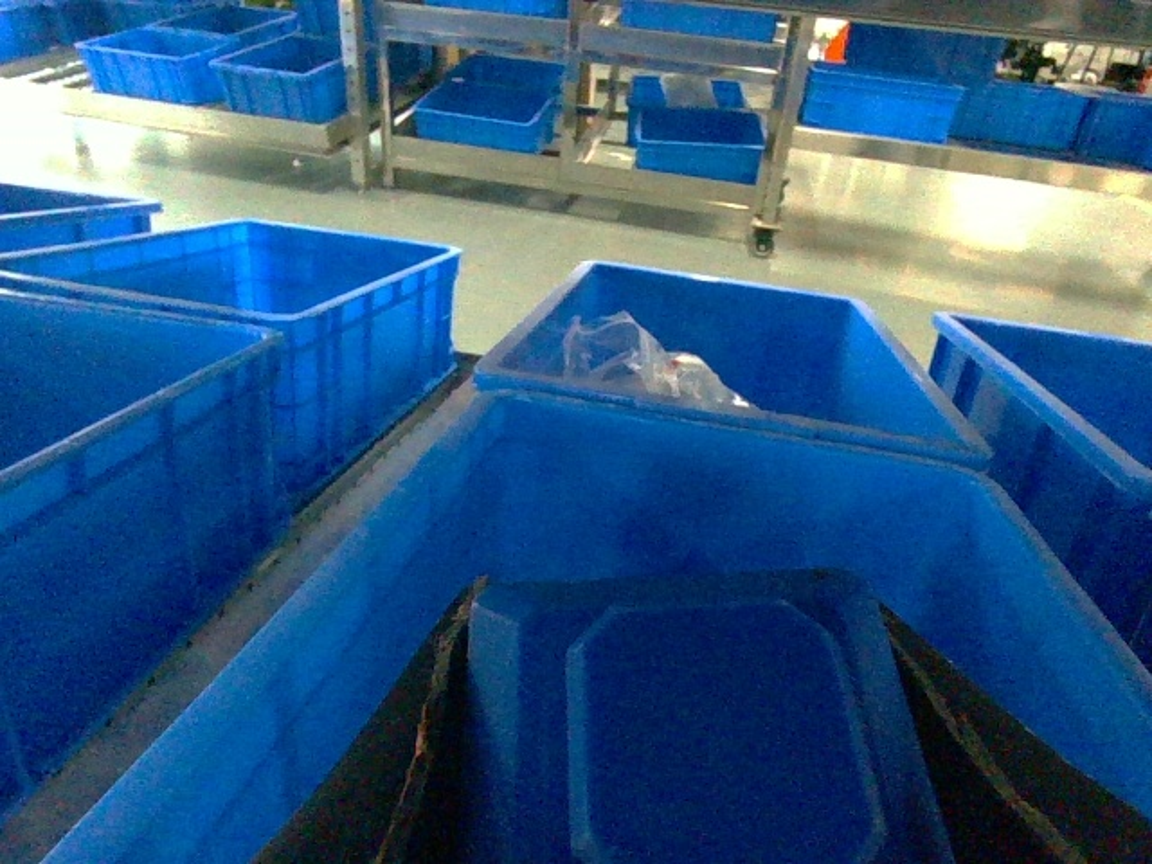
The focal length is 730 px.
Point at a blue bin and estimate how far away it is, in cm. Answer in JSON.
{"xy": [821, 369], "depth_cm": 88.4}
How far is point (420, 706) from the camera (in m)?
0.069
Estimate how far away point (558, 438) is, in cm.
47.8
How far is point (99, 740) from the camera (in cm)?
39.2
